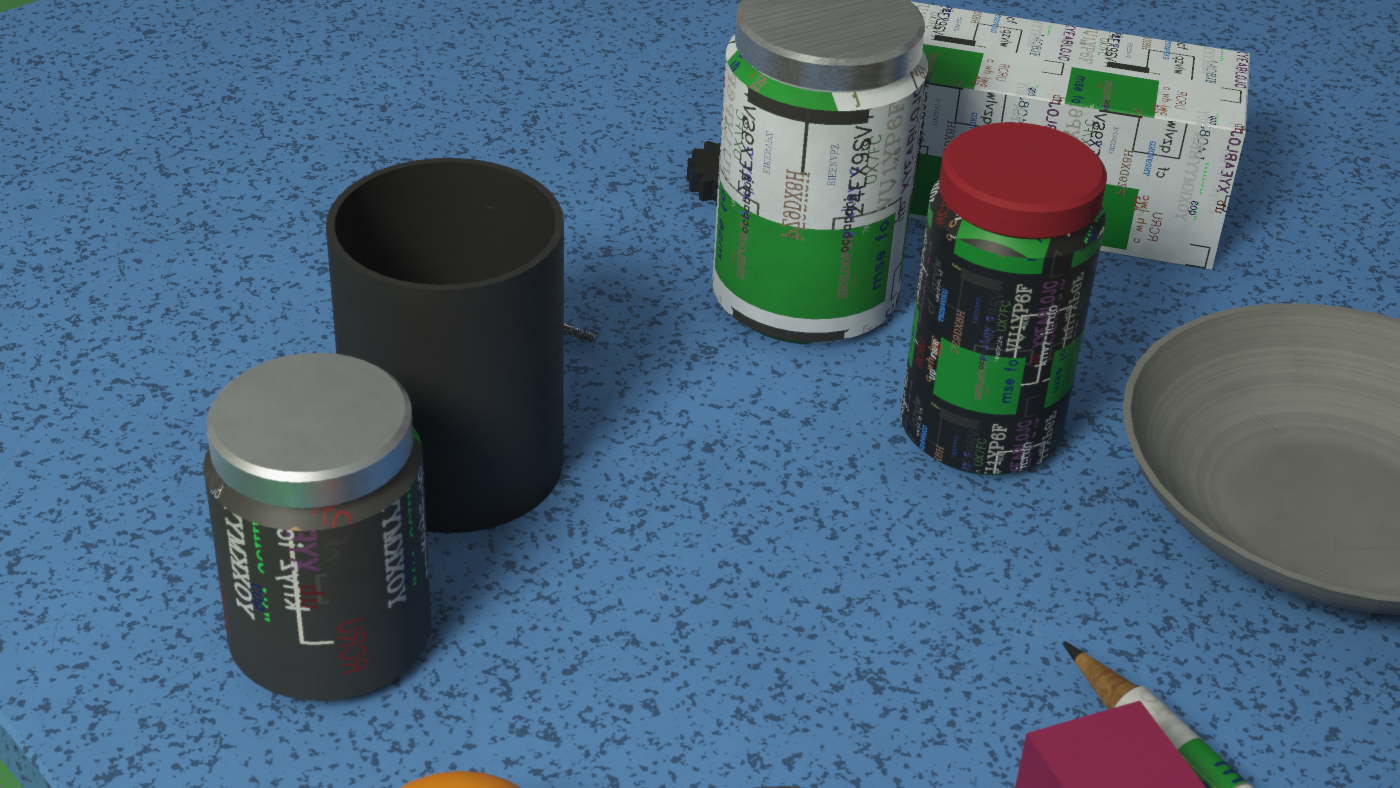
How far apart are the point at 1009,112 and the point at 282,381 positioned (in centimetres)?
37.9

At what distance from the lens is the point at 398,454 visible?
0.650 m

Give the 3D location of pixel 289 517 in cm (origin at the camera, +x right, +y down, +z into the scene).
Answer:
(-12.9, 3.9, 64.1)

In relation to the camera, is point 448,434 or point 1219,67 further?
point 1219,67

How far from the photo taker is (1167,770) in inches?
24.97

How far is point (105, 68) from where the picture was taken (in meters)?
1.021

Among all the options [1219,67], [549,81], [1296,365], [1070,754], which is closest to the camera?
[1070,754]

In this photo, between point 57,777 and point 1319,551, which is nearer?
point 57,777

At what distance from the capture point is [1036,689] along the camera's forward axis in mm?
716

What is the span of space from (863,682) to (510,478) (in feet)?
0.499

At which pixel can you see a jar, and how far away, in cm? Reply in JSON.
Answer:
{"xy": [1003, 296], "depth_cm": 74.5}

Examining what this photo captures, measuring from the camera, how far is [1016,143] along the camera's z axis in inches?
29.78

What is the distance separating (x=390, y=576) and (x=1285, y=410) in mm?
383

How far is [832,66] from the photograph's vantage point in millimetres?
781

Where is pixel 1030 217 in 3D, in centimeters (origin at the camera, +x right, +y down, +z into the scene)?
(11.8, -6.3, 72.6)

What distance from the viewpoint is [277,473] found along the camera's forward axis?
0.632 meters

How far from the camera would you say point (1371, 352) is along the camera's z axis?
0.838m

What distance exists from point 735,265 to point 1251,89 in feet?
1.159
